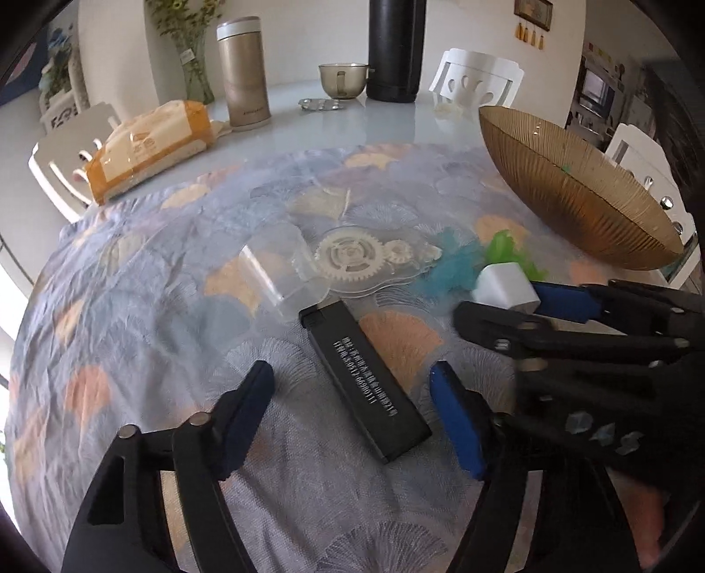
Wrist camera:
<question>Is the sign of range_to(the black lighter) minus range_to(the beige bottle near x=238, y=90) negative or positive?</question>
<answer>negative</answer>
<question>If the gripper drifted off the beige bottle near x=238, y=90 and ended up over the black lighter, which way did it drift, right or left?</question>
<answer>right</answer>
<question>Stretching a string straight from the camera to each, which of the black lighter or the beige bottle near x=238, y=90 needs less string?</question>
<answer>the black lighter</answer>
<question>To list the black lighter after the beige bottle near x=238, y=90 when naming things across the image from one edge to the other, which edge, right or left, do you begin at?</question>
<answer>left</answer>
